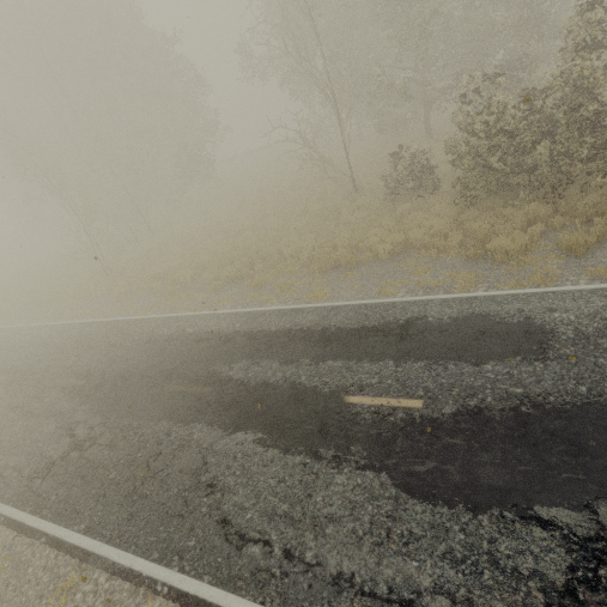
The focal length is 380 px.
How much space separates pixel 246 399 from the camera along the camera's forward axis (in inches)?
331

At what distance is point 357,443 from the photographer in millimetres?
6505

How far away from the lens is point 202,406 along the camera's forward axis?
8.70 metres

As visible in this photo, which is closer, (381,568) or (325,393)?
(381,568)

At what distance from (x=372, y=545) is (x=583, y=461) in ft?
9.95

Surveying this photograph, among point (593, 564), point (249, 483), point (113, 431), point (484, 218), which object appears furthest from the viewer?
point (484, 218)

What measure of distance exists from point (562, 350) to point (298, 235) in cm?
1175

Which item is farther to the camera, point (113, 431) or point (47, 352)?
point (47, 352)

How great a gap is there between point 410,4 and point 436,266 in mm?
11695

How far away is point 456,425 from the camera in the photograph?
6180 millimetres

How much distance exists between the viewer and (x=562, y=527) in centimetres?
458

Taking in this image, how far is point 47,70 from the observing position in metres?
22.9

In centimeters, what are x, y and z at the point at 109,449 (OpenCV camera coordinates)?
(-440, 332, 854)

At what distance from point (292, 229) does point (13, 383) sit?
11.9 metres

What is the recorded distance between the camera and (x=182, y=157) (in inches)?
1088

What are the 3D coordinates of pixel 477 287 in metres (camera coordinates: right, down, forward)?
(4.30, -0.38, 9.59)

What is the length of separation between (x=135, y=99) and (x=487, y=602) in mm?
30548

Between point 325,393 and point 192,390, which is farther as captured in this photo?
point 192,390

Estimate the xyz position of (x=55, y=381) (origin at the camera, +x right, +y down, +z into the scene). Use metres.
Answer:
(-8.03, 2.53, 12.22)

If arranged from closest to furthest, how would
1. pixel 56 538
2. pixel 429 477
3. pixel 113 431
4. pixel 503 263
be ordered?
pixel 429 477, pixel 56 538, pixel 113 431, pixel 503 263

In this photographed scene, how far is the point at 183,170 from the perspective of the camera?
28.2 metres

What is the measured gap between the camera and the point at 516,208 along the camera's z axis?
11519 millimetres

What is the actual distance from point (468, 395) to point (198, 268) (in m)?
13.9
